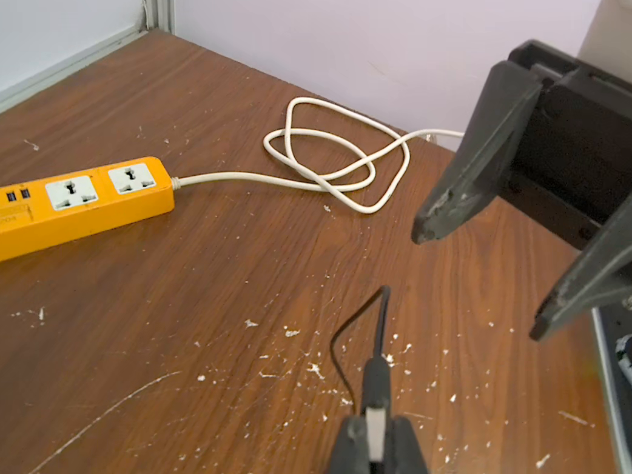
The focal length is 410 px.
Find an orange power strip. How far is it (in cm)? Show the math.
Pixel: (11, 219)
Edges: (57, 176), (73, 239)
Apparent size = sqrt((73 - 57)**2 + (239 - 176)**2) = 65 px
Physical size ~ 5.6 cm
Depth = focal length * physical size / apparent size = 410 * 5.6 / 65 = 35.3 cm
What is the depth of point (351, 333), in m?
0.386
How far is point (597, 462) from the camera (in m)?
0.372
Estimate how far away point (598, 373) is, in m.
0.440
